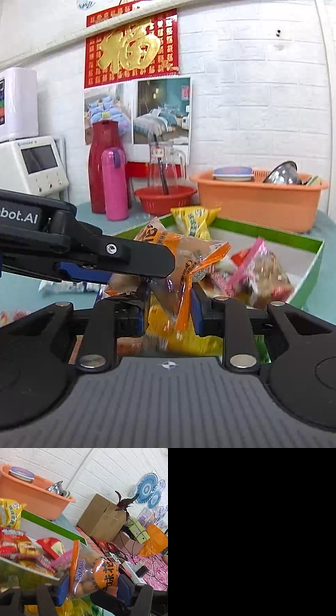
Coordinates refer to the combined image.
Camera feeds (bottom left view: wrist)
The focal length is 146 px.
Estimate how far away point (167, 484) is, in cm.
127.0
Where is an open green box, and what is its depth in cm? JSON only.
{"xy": [51, 525], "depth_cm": 37.4}
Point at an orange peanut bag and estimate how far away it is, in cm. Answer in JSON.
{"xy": [90, 572], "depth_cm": 14.1}
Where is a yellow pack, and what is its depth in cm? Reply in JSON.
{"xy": [9, 513], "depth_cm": 27.9}
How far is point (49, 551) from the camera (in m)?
0.31
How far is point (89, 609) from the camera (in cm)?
24.9
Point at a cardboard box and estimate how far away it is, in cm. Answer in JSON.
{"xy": [102, 517], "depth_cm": 83.9}
